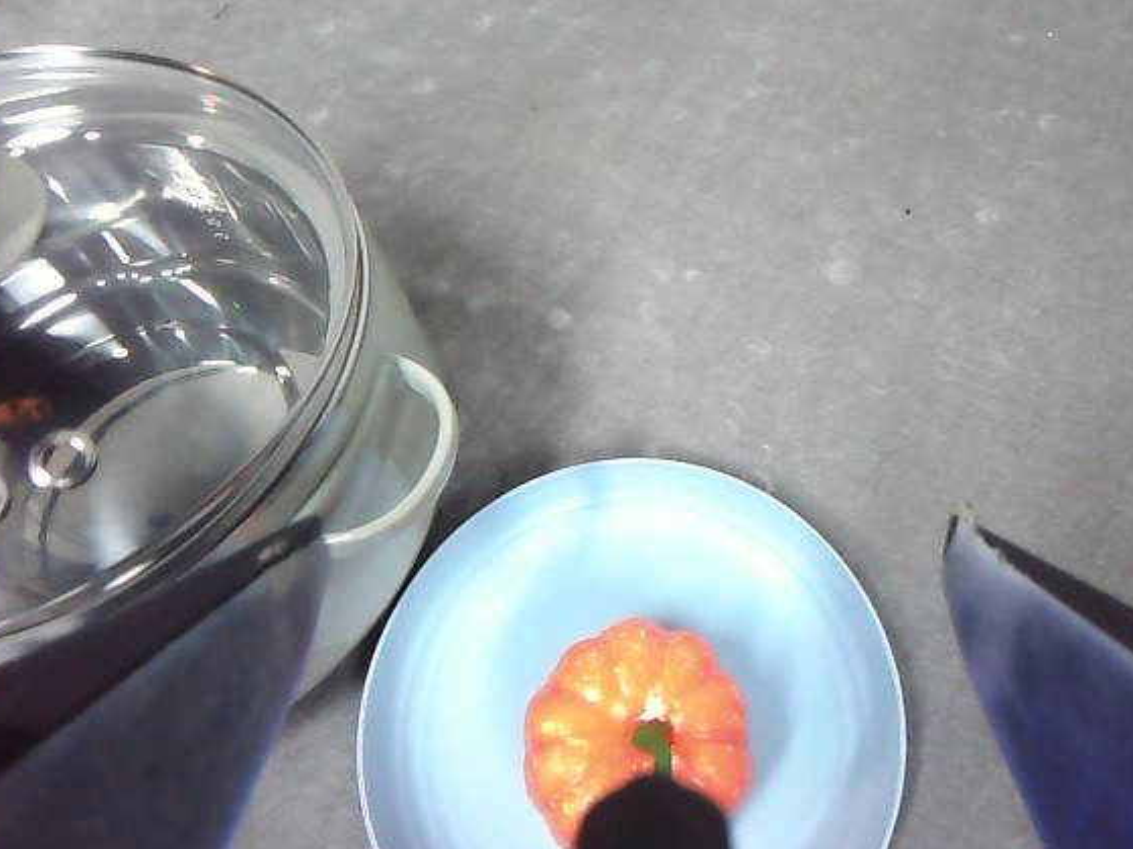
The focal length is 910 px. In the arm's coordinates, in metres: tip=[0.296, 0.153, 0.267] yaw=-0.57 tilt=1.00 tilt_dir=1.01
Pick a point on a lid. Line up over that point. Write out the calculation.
Lid: pixel (169, 236)
Spot straight below the gripper: (634, 791)
Offset right in the image ≈ -0.187 m
Offset up in the image ≈ 0.195 m
Image right, in the arm's axes = (cos(yaw), sin(yaw)) = (cos(-0.57), sin(-0.57)) = (0.842, -0.540)
Image up, in the arm's axes = (-sin(yaw), cos(yaw)) = (0.540, 0.842)
Move = offset right × image right + offset up × image up = -0.187 × (0.842, -0.540) + 0.195 × (0.540, 0.842) = (-0.052, 0.265) m
Goal = tip + move = (0.296, 0.153) + (-0.052, 0.265) = (0.244, 0.418) m
Length of the move = √((-0.052)² + 0.265²) = 0.270 m
Lined up before the move (within 0.02 m)? 0.270 ≥ 0.02, so no
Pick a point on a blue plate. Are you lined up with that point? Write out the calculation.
Blue plate: pixel (596, 544)
Spot straight below the gripper: (634, 791)
Offset right in the image ≈ -0.017 m
Offset up in the image ≈ 0.109 m
Image right, in the arm's axes = (cos(yaw), sin(yaw)) = (cos(-0.57), sin(-0.57)) = (0.842, -0.540)
Image up, in the arm's axes = (-sin(yaw), cos(yaw)) = (0.540, 0.842)
Move = offset right × image right + offset up × image up = -0.017 × (0.842, -0.540) + 0.109 × (0.540, 0.842) = (0.045, 0.101) m
Goal = tip + move = (0.296, 0.153) + (0.045, 0.101) = (0.341, 0.254) m
Length of the move = √(0.045² + 0.101²) = 0.111 m
Lined up (within 0.02 m)? 0.111 ≥ 0.02, so no
